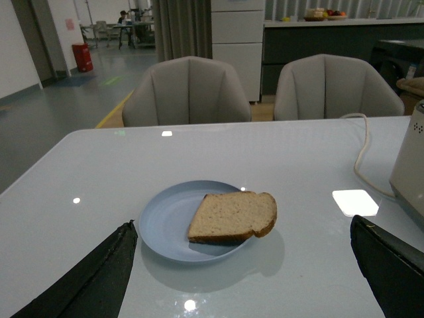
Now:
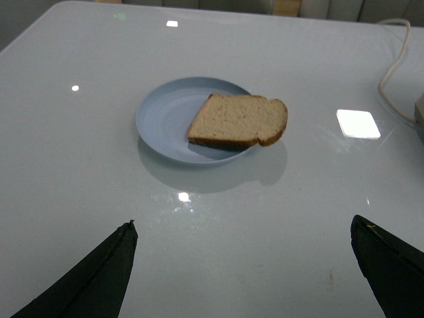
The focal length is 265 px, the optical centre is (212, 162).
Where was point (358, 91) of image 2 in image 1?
[338, 175]
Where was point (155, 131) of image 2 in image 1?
[157, 235]
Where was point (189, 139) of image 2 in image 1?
[190, 239]
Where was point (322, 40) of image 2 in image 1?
[297, 136]
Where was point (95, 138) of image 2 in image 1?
hidden
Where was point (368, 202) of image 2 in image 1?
hidden
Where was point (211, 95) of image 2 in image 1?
[205, 196]
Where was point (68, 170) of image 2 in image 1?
hidden
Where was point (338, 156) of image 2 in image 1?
[332, 238]
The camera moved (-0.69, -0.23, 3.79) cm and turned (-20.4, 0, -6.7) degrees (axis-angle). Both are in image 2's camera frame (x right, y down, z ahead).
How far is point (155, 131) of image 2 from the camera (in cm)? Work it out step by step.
Same point in image 1: (157, 235)
Lens distortion: small
Without the rotation = (157, 235) rotated by (20.4, 0, 6.7) degrees = (156, 132)
Parallax in x = 156 − 155 = 1 px, too small to triangulate
Depth by eye ≈ 40.8 cm
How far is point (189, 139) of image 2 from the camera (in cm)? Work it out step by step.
Same point in image 1: (190, 239)
Lens distortion: small
Without the rotation = (190, 239) rotated by (20.4, 0, 6.7) degrees = (188, 140)
Parallax in x = 188 − 189 = -1 px, too small to triangulate
Depth by eye ≈ 38.6 cm
